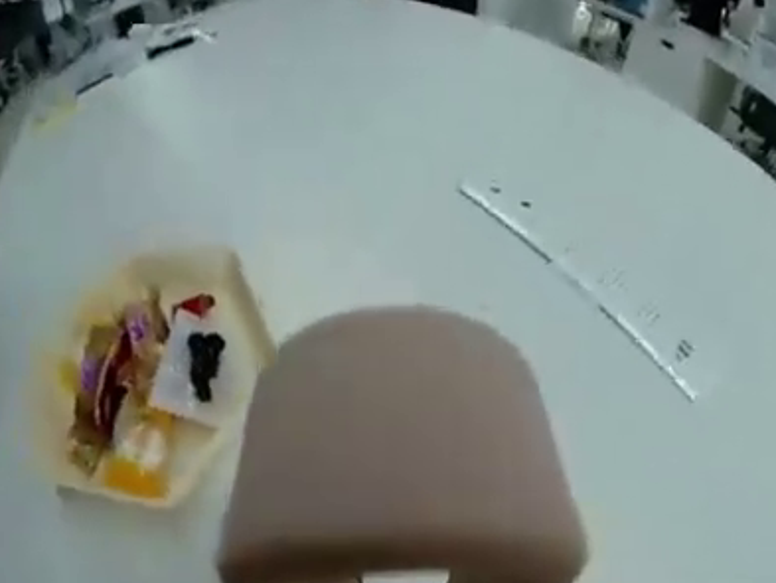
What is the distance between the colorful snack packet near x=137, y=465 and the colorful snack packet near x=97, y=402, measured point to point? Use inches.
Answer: Approx. 2.1 in.
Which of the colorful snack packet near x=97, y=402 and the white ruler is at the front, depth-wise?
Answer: The colorful snack packet.
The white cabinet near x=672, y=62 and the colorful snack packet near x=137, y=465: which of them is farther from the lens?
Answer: The white cabinet.
